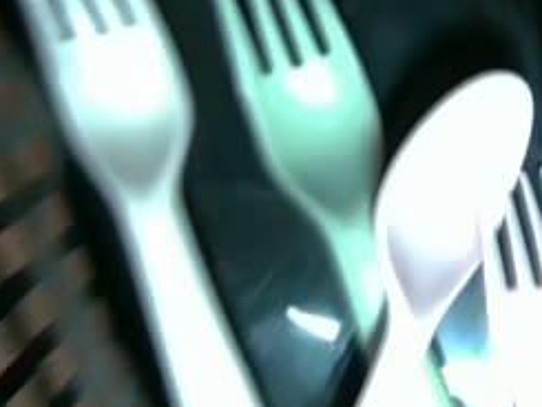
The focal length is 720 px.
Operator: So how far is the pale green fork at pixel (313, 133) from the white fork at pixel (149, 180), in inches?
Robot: 1.4 inches
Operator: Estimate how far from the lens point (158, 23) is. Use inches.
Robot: 6.0 inches
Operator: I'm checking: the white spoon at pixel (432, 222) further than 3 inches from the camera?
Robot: yep
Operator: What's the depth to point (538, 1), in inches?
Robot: 5.4 inches
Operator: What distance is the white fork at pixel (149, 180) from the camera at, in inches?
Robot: 6.2 inches
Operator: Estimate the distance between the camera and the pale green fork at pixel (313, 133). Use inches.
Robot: 6.0 inches
